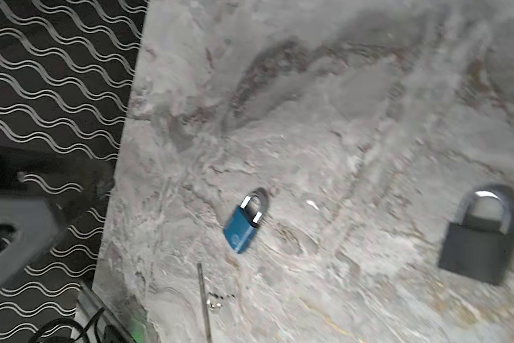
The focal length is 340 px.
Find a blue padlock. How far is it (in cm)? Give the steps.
Pixel: (240, 228)
Edges: (230, 246), (262, 189)
Apparent span = √((262 − 230)² + (246 − 189)²) = 65 px
True span ≈ 6.6 cm
Depth = focal length × true span ÷ apparent span = 340 × 6.6 ÷ 65 = 34.5 cm
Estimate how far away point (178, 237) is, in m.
0.472
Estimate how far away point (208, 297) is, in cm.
39.1
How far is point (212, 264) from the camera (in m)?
0.402
